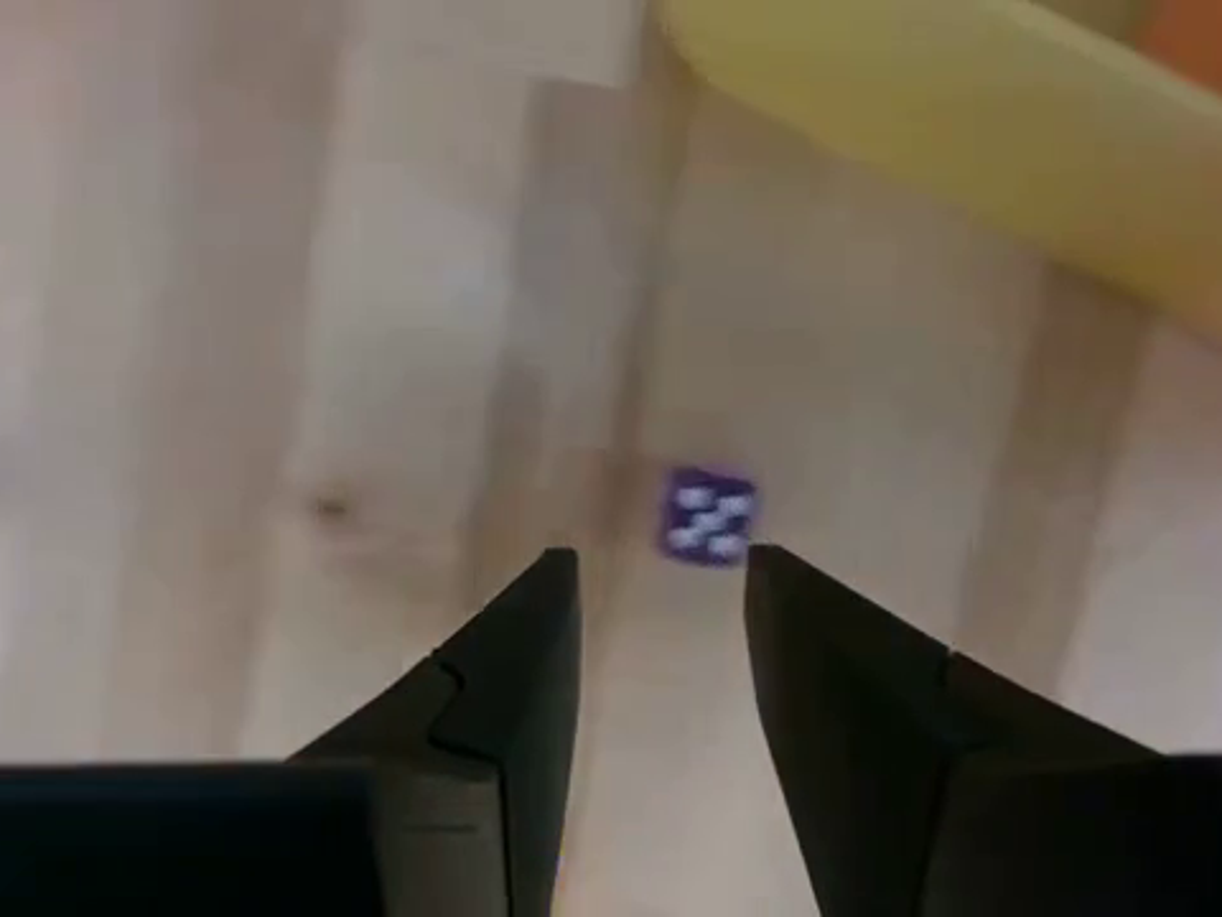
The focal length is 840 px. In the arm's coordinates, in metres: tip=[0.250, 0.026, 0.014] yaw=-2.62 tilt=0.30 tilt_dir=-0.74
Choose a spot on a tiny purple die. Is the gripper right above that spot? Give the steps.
Tiny purple die: pixel (706, 513)
Spot straight below the gripper: (679, 563)
Gap right in the picture ≈ 0.004 m
Gap up in the picture ≈ 0.008 m
Picture right, in the arm's axes = (cos(yaw), sin(yaw)) = (cos(-2.62), sin(-2.62)) = (-0.867, -0.498)
Picture up, in the arm's axes = (-sin(yaw), cos(yaw)) = (0.498, -0.867)
Move = gap right × picture right + gap up × picture up = 0.004 × (-0.867, -0.498) + 0.008 × (0.498, -0.867) = (0.001, -0.009) m
Goal = tip + move = (0.250, 0.026) + (0.001, -0.009) = (0.251, 0.017) m
Length of the move = √(0.001² + (-0.009)²) = 0.009 m
Lined up (within 0.02 m)? 0.009 < 0.02, so yes
